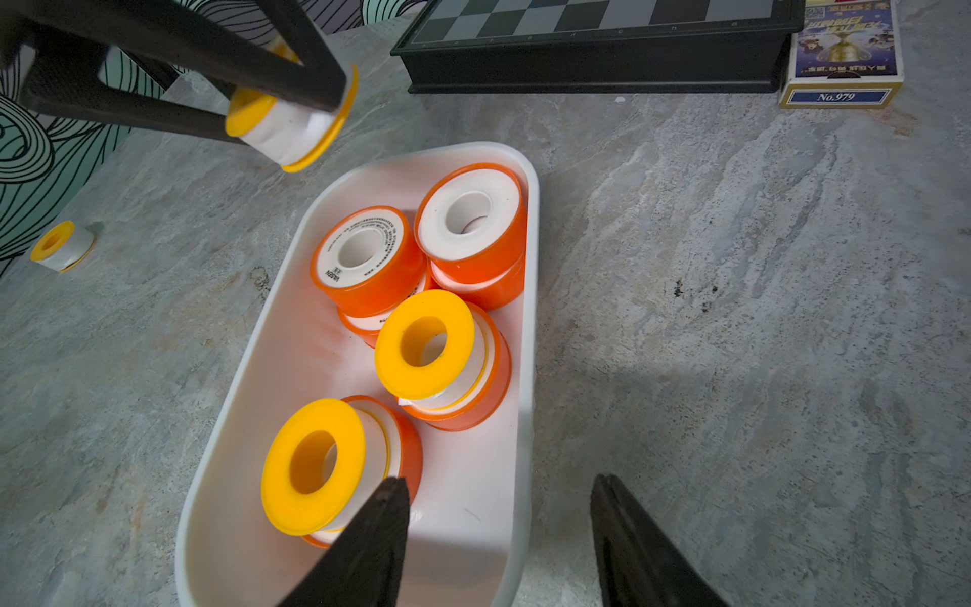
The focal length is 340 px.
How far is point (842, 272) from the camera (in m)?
0.19
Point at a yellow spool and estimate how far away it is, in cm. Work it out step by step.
Position in the image: (287, 126)
Edges: (235, 136), (349, 111)
Size in the image = sqrt((349 - 235)**2 + (136 - 111)**2) = 117 px
True size ~ 5.2 cm
Distance = focal length * true size / size in the image = 340 * 5.2 / 117 = 15.1 cm
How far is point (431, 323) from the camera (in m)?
0.19
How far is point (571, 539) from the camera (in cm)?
16.6
